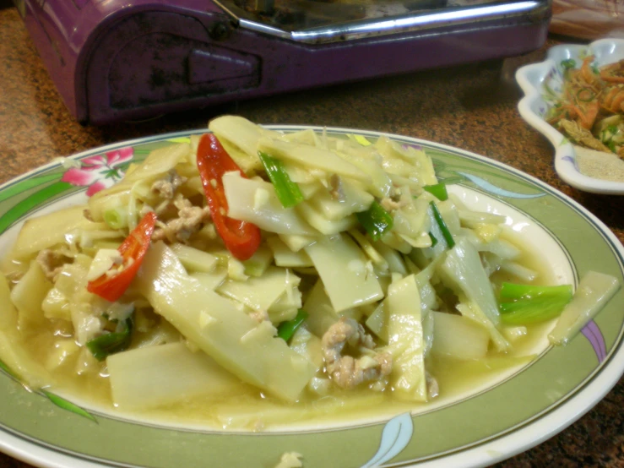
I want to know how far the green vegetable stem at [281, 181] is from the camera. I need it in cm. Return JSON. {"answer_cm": 30}
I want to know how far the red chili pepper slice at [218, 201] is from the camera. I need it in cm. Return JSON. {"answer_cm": 30}
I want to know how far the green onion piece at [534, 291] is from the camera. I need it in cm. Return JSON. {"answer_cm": 32}
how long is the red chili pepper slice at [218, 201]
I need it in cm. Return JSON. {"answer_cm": 5}
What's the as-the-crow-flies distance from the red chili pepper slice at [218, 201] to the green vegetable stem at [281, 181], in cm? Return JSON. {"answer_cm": 3}
